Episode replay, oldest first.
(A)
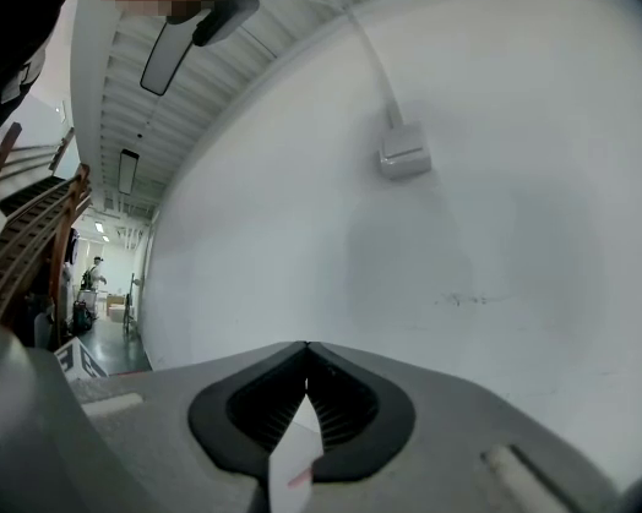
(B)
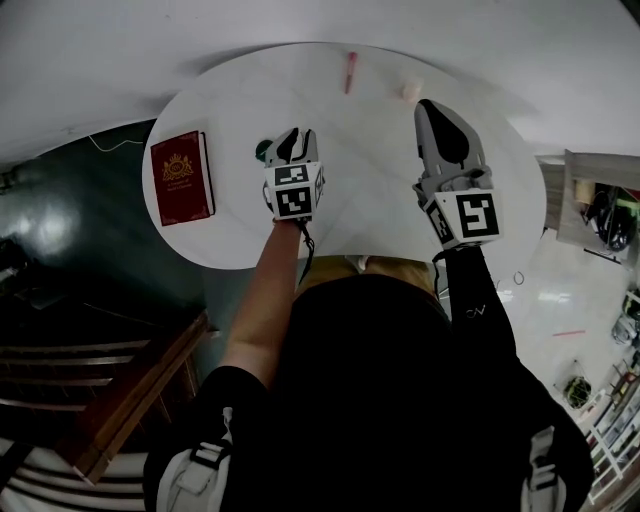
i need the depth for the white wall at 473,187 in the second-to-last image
24.1 cm
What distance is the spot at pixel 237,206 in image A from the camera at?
64.4 cm
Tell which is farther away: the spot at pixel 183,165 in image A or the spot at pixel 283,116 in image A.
the spot at pixel 183,165 in image A
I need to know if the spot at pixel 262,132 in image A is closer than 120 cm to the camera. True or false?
true
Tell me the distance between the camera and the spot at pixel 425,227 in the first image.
28.1 cm
